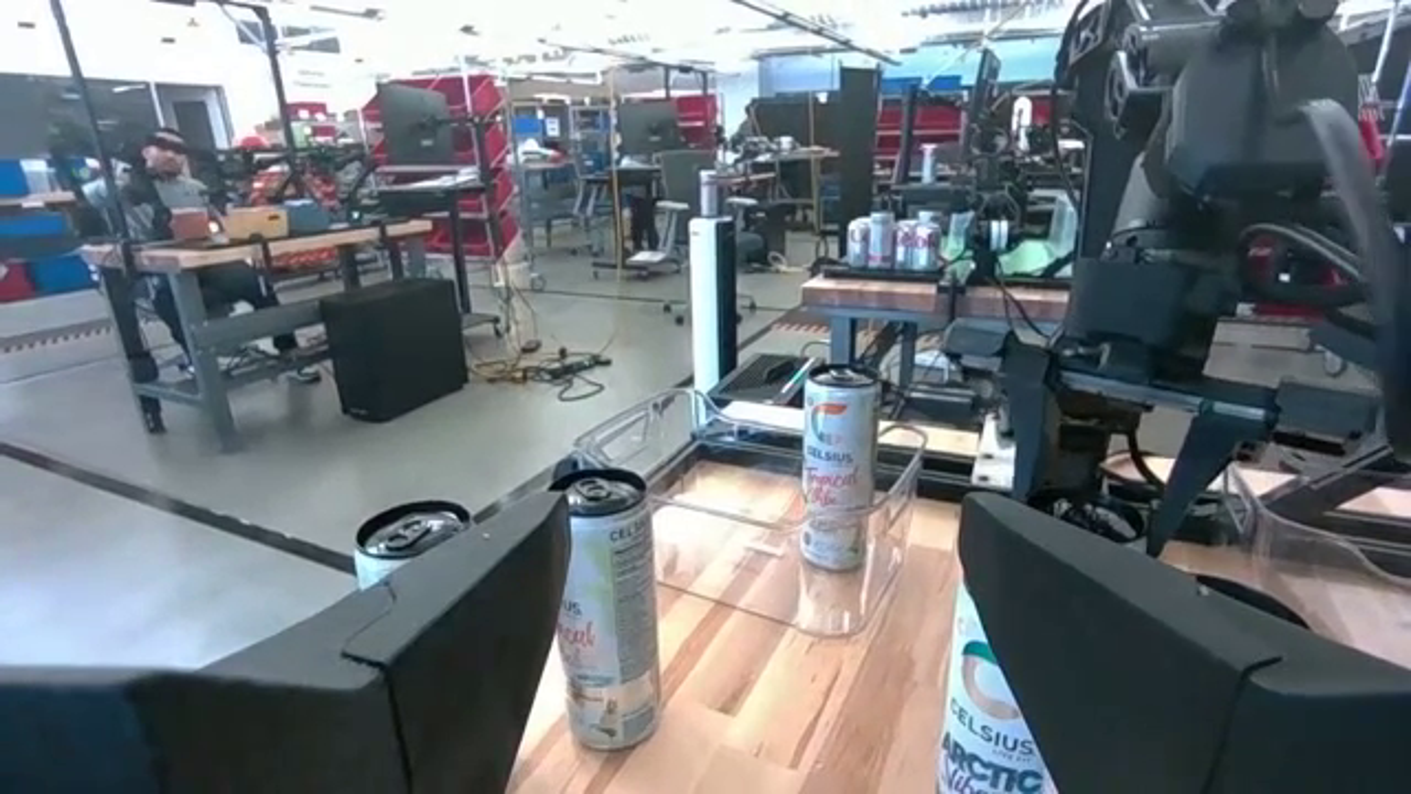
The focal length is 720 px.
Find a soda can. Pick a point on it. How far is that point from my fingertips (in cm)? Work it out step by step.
Where the fingertips would meet: at (776, 527), depth ≈ 11.0 cm
Soda can: at (841, 389), depth ≈ 49.3 cm
Forward = object depth − fingertip depth = 49.3 − 11.0 = 38.3 cm
Right of the fingertips ≈ 8.0 cm
Down from the fingertips ≈ -2.8 cm
Distance = √(forward² + right² + down²) = √(38.3² + 8.0² + (-2.8)²) = 39.2 cm
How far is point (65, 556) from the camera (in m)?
2.33
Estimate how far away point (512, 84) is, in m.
4.74
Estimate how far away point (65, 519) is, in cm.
255.0
